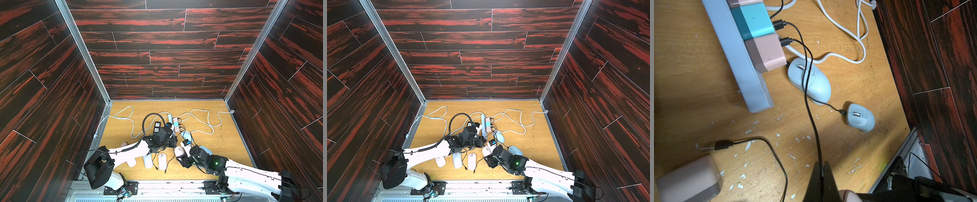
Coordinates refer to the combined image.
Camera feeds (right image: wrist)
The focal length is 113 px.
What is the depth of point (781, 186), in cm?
19.1
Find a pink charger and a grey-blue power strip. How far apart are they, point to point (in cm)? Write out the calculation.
Pink charger: pixel (768, 52), depth ≈ 15.7 cm
Grey-blue power strip: pixel (736, 57), depth ≈ 14.5 cm
Difference in the image plane ≈ 3.7 cm
Depth difference = 15.7 - 14.5 = 1.2 cm
Total distance = √(difference in the image plane² + depth difference²) = √(3.7² + 1.2²) = 3.9 cm
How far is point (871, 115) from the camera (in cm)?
30.1
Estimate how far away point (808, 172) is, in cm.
21.9
